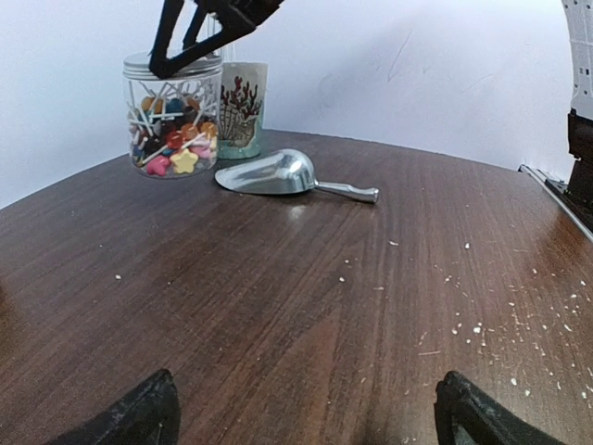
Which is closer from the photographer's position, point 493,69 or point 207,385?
point 207,385

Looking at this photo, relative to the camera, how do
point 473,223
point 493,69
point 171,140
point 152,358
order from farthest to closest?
point 493,69, point 473,223, point 171,140, point 152,358

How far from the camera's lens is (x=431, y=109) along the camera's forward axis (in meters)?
0.573

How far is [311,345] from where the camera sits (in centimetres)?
15.0

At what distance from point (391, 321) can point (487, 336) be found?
0.060 m

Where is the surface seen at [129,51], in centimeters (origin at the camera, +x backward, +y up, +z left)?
(-44.0, 32.8, 31.8)

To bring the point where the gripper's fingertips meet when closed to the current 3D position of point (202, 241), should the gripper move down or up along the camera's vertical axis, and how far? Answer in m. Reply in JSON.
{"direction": "up", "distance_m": 0.046}

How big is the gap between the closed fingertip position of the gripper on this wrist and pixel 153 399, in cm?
4.9

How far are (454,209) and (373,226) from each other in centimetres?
11.3

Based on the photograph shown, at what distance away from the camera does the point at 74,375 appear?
0.374 feet

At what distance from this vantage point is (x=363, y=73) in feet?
1.940

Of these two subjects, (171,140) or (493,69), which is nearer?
(171,140)

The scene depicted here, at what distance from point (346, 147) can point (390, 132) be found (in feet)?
0.535

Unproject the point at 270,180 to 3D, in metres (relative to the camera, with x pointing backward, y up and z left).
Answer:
(-0.309, 0.052, 0.034)

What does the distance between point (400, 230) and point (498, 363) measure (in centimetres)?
14.9

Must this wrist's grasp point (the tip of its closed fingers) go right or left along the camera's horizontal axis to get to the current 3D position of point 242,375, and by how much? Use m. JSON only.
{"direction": "left", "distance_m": 0.029}

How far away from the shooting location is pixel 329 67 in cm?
61.0

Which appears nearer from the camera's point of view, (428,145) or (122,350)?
(122,350)

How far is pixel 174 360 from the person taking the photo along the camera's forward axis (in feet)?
0.440

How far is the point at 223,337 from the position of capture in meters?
0.150

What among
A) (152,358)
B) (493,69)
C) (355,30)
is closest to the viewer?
(152,358)

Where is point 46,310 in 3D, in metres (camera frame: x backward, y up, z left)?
(-0.148, -0.050, 0.164)

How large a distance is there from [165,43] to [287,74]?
1.757 feet

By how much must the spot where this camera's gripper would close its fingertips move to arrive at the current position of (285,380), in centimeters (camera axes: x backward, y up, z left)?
(-3.7, -1.4, 0.9)

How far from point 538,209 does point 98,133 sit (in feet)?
2.249

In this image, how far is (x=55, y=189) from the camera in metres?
0.328

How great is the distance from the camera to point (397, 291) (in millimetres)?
190
